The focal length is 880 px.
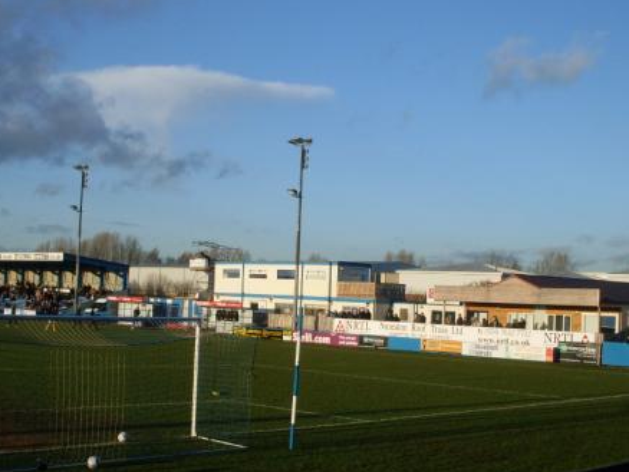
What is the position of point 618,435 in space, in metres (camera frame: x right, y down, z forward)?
(6.00, 3.95, 17.54)

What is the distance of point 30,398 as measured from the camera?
19.1 m

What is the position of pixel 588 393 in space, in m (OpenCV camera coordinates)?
(8.22, 4.75, 26.66)

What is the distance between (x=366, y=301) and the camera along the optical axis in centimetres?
6762

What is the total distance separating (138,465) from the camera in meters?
12.4

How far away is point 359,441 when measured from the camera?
1535 cm

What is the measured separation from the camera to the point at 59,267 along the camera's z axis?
78.2 m

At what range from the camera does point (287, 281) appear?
71.6 metres

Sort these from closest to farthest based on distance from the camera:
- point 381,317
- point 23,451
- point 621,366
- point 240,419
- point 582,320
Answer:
point 23,451, point 240,419, point 621,366, point 582,320, point 381,317

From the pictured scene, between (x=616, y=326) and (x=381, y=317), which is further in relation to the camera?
(x=381, y=317)

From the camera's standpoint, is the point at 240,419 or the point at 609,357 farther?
the point at 609,357

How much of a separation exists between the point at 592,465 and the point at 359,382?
44.8 ft

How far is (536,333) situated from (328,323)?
16593mm

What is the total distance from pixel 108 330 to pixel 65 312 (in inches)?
940

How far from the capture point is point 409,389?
83.0 feet

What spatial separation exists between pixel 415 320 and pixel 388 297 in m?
12.2

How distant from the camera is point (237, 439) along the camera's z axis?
15.0 m

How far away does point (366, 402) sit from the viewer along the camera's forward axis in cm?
2155

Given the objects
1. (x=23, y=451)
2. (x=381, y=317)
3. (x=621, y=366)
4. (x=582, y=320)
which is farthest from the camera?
(x=381, y=317)

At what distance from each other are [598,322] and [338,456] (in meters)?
40.9

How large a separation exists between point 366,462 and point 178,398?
8309 mm

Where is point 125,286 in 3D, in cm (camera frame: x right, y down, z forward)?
(-1710, 456, 7900)

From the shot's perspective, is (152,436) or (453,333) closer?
(152,436)
